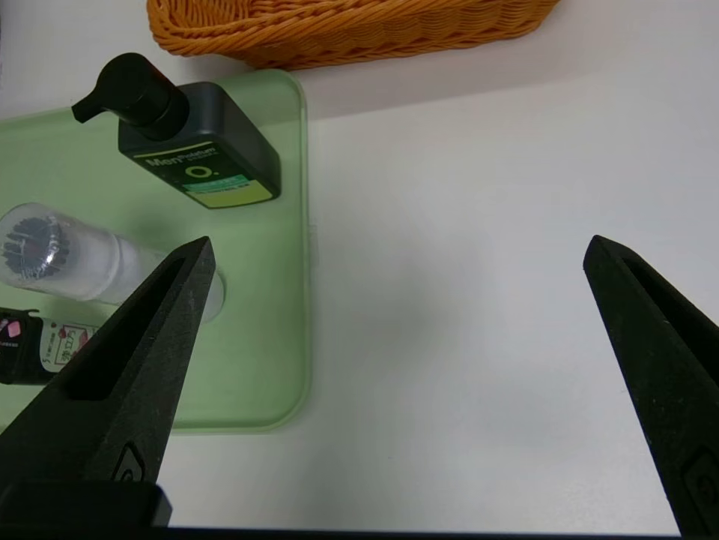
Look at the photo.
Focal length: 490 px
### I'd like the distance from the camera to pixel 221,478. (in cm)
32.0 cm

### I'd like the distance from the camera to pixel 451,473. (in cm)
29.1 cm

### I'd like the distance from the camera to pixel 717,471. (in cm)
7.1 cm

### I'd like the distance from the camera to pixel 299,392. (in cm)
32.1 cm

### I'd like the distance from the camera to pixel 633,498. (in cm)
26.7 cm

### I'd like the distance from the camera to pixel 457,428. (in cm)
29.6 cm

